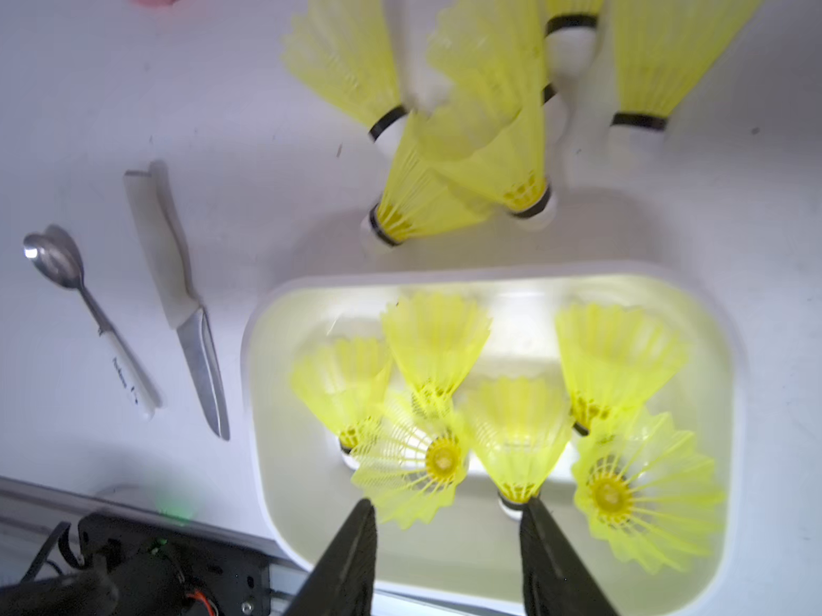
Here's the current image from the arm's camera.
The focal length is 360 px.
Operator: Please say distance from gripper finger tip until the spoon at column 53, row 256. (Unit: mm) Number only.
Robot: 385
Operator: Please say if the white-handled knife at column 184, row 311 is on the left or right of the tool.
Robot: left
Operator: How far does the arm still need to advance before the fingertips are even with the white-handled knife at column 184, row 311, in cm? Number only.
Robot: 18.1
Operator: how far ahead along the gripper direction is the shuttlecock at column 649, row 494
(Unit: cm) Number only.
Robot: 6.2
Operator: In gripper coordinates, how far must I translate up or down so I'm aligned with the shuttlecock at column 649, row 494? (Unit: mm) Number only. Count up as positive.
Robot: -68
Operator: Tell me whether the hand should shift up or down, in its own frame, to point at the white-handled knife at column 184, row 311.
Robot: down
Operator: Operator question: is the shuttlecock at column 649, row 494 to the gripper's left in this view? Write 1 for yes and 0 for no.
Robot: 0
